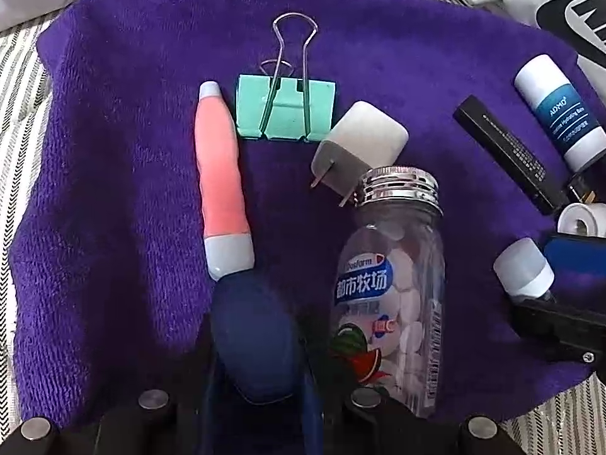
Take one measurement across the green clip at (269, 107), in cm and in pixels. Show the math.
Actual span ~ 4.1 cm
Opposite edges: (235, 105), (332, 112)
Apparent span = sqrt((332 - 235)**2 + (112 - 105)**2) = 97 px
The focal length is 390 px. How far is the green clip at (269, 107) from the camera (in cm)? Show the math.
Distance from the camera = focal length * actual span / apparent span = 390 * 4.1 / 97 = 16.5 cm
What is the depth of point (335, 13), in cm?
18.3
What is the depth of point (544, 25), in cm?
21.1
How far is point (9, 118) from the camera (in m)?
0.163
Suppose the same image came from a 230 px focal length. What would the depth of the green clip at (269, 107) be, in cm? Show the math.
Distance from the camera = focal length * actual span / apparent span = 230 * 4.1 / 97 = 9.7 cm
